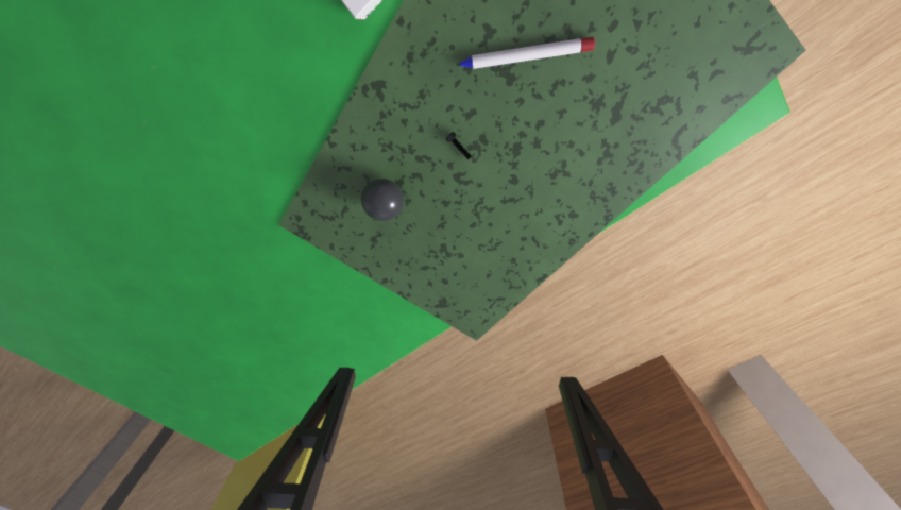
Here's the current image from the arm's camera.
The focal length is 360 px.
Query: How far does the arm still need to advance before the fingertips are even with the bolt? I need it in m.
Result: 0.271 meters from the fingertips.
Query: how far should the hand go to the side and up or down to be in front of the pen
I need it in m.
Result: Correction is 0.057 meters right and 0.081 meters up.
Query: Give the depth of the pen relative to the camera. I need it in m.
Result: That's 0.301 meters.
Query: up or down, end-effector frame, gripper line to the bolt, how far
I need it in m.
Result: Move 0.004 meters up.
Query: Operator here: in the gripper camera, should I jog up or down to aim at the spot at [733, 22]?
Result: The answer is up.
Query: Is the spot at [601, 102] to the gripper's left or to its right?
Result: The spot at [601, 102]? right.
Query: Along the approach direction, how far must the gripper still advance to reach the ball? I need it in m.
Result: That'd be 0.238 meters.
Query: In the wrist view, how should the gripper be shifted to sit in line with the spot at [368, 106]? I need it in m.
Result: Jog 0.087 meters left and 0.037 meters up.
